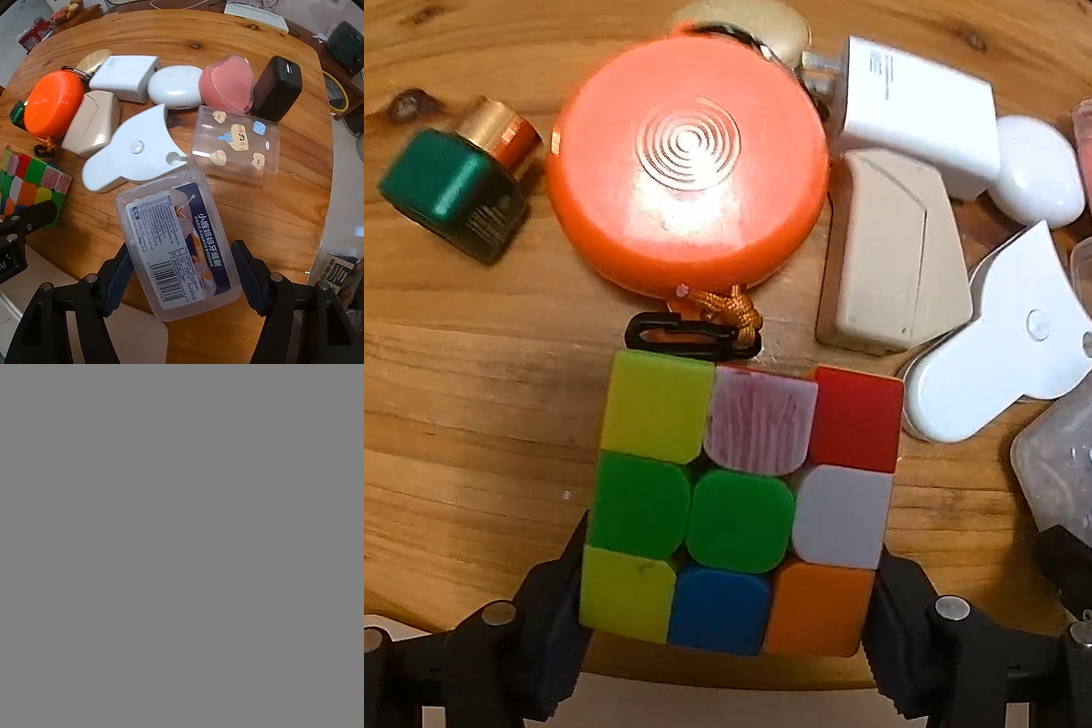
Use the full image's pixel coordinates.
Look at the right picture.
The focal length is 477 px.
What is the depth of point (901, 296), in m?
0.121
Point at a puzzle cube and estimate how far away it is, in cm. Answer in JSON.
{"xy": [740, 506], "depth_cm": 7.8}
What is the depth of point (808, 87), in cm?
13.6
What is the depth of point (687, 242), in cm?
10.5
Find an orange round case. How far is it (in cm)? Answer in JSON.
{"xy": [689, 166], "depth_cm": 10.1}
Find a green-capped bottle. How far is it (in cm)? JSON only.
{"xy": [453, 189], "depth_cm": 10.5}
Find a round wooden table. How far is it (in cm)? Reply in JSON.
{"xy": [371, 421], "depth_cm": 13.6}
